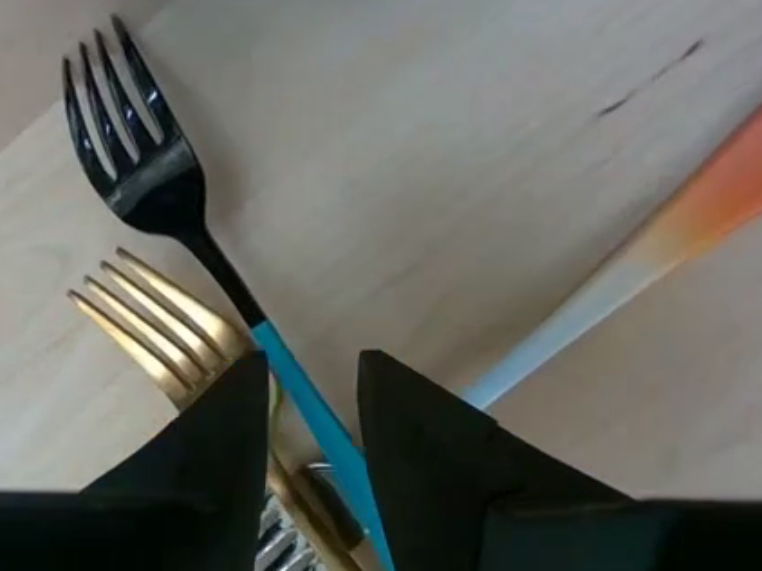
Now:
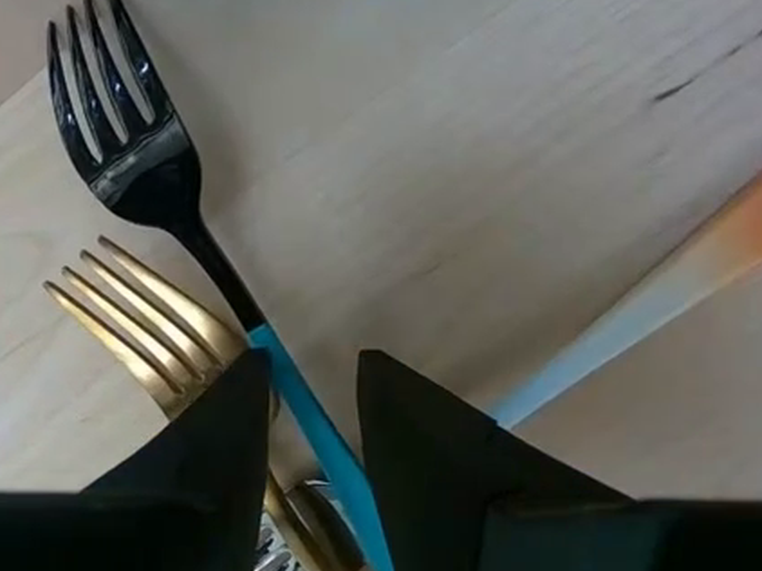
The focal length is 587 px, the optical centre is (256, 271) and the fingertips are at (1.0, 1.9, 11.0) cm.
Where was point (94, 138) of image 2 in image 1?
[109, 159]
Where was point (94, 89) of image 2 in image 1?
[108, 116]
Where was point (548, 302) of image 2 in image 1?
[515, 295]
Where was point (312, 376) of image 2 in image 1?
[312, 369]
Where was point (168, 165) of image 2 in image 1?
[176, 181]
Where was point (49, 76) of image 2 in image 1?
[65, 106]
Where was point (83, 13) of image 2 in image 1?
[95, 49]
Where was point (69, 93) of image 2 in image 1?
[85, 120]
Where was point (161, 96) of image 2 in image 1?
[169, 120]
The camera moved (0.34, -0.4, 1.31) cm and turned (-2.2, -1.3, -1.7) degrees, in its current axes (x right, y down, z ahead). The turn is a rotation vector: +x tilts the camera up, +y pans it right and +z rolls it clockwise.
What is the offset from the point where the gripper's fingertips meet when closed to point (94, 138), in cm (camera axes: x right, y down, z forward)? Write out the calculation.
Match in image 1: (109, 159)
Lens distortion: small
With the camera's turn undone = (109, 159) rotated by (2.2, 1.3, 1.7) degrees = (126, 132)
Disparity in x = 126 - 94 = 32 px
Pixels from centre = 126 - 256 = -130 px
Depth = (focal length * move right - pixels from centre * move ahead) / disparity = (587 * 0.34 - (-130) * 1.31) / 32 = (199.58 - (-170.3)) / 32 = 369.88 / 32 = 11.6 cm
Right of the camera = (x - centre x) * depth / focal length = (94 - 256) * 11.6 / 587 = -3.2 cm
Down from the camera = (y - centre y) * depth / focal length = (138 - 271) * 11.6 / 587 = -2.6 cm
Offset = (right, down, depth) - fingertips = (-3.2, -2.6, 11.6) - (1.0, 1.9, 11.0) = (-4.2, -4.5, 0.6) cm
Between the fingers? no
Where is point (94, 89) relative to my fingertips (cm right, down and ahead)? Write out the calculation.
Match in image 1: (108, 116)
Lens distortion: small
With the camera's turn undone = (108, 116) rotated by (2.2, 1.3, 1.7) degrees = (126, 88)
Disparity in x = 126 - 94 = 32 px
Pixels from centre = 126 - 256 = -130 px
Depth = (focal length * move right - pixels from centre * move ahead) / disparity = (587 * 0.34 - (-130) * 1.31) / 32 = (199.58 - (-170.3)) / 32 = 369.88 / 32 = 11.6 cm
Right of the camera = (x - centre x) * depth / focal length = (94 - 256) * 11.6 / 587 = -3.2 cm
Down from the camera = (y - centre y) * depth / focal length = (89 - 271) * 11.6 / 587 = -3.6 cm
Offset = (right, down, depth) - fingertips = (-3.2, -3.6, 11.6) - (1.0, 1.9, 11.0) = (-4.2, -5.5, 0.6) cm
Between the fingers? no
